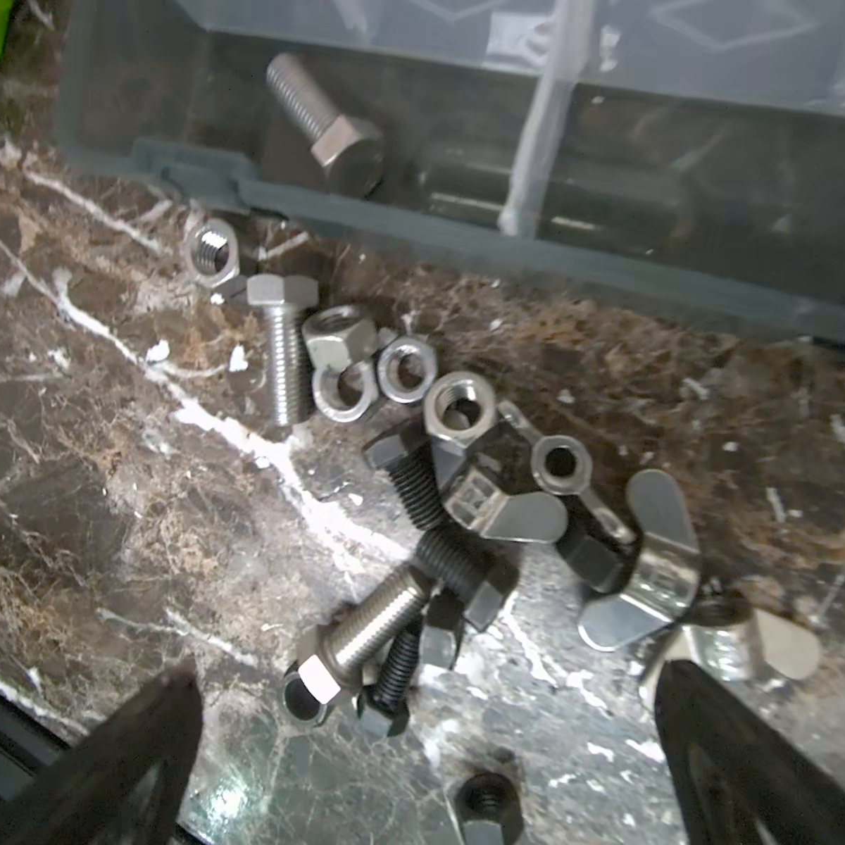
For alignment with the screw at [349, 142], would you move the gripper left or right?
Left
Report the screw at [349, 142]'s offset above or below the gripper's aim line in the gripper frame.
Up: 0.093m
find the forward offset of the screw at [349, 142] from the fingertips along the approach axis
~0.109m
